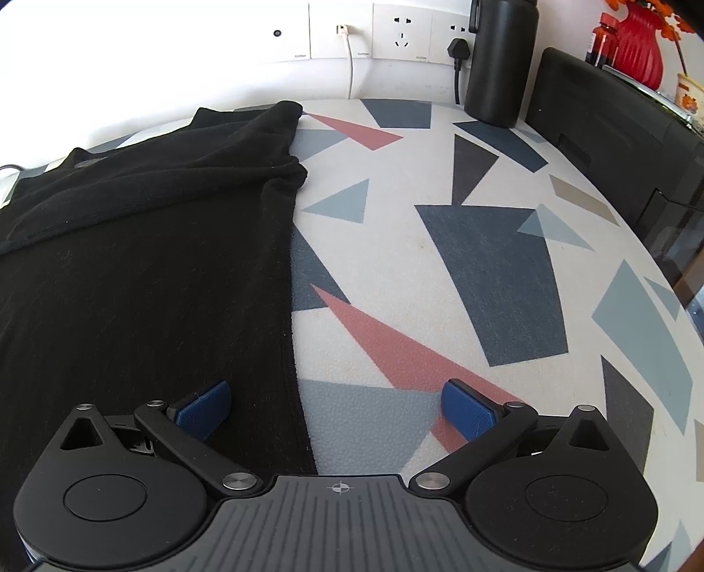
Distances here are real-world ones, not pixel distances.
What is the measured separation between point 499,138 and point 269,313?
1.207ft

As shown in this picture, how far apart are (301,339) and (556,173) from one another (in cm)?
35.3

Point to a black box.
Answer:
(616, 145)

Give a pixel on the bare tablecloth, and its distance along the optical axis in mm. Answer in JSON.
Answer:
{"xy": [440, 264], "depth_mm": 206}

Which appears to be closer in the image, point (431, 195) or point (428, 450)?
point (428, 450)

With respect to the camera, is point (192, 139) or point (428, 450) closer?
point (428, 450)

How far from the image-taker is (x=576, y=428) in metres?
0.067

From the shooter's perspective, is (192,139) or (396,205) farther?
(192,139)

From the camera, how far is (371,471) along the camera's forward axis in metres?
0.132

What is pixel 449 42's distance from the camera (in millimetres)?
343

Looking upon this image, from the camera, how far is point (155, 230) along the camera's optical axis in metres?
0.225

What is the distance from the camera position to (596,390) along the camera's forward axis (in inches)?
5.82

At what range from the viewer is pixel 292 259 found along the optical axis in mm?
209

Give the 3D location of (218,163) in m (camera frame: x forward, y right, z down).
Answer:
(0.248, -0.101, -0.122)

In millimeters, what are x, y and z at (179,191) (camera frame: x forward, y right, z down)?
(239, -131, -96)

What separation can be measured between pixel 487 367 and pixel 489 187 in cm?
18.8

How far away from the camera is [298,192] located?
0.837 feet

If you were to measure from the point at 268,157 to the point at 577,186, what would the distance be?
34.0cm

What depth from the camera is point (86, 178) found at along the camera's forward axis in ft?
0.894

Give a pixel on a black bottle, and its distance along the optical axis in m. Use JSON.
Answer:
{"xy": [499, 61], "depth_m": 0.300}
